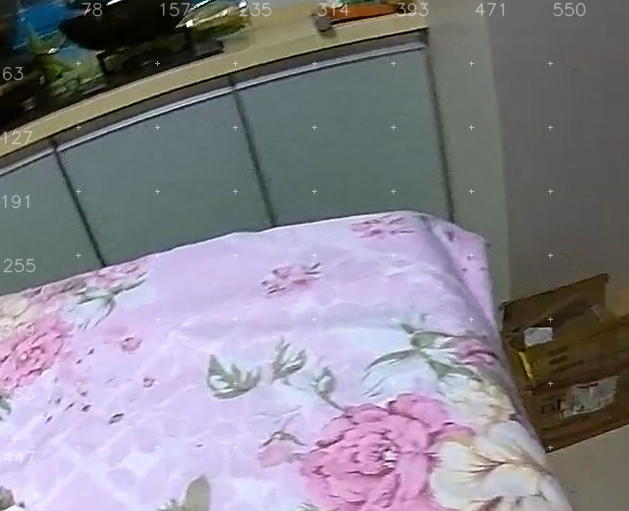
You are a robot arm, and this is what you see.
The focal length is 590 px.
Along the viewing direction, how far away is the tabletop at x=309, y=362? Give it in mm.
328

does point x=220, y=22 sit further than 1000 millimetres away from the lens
Yep

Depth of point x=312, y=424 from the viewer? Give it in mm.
281

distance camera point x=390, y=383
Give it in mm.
296

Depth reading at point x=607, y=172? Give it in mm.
989

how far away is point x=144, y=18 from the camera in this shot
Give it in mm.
1194

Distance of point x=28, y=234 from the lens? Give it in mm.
1124

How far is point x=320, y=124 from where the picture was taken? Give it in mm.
1156

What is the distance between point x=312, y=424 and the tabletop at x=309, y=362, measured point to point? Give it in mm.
52

